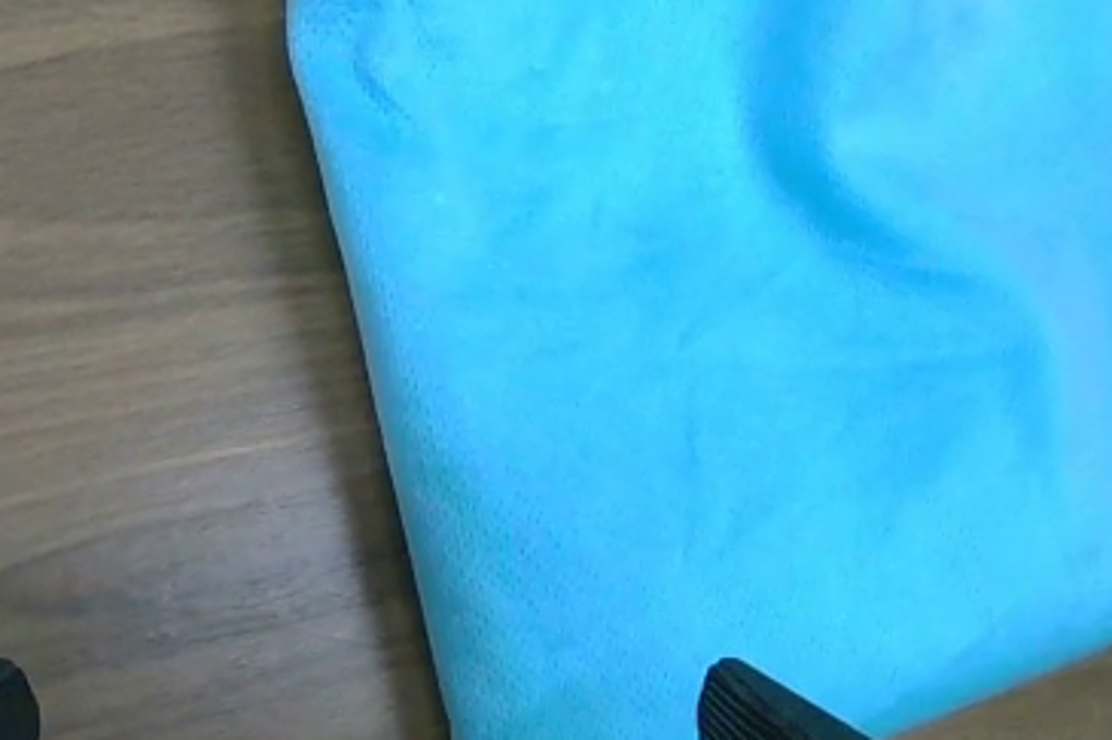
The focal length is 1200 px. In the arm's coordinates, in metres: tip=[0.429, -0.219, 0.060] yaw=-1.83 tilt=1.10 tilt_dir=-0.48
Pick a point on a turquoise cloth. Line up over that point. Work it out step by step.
Turquoise cloth: pixel (833, 333)
Spot straight below the gripper: (263, 703)
Error right in the image ≈ 0.103 m
Error up in the image ≈ 0.069 m
Image right, in the arm's axes = (cos(yaw), sin(yaw)) = (cos(-1.83), sin(-1.83)) = (-0.256, -0.967)
Image up, in the arm's axes = (-sin(yaw), cos(yaw)) = (0.967, -0.256)
Move = error right × image right + error up × image up = 0.103 × (-0.256, -0.967) + 0.069 × (0.967, -0.256) = (0.040, -0.117) m
New position = tip + move = (0.429, -0.219) + (0.040, -0.117) = (0.469, -0.336) m
Length of the move = √(0.040² + (-0.117)²) = 0.124 m
Already lined up (within 0.02 m)? 0.124 ≥ 0.02, so no
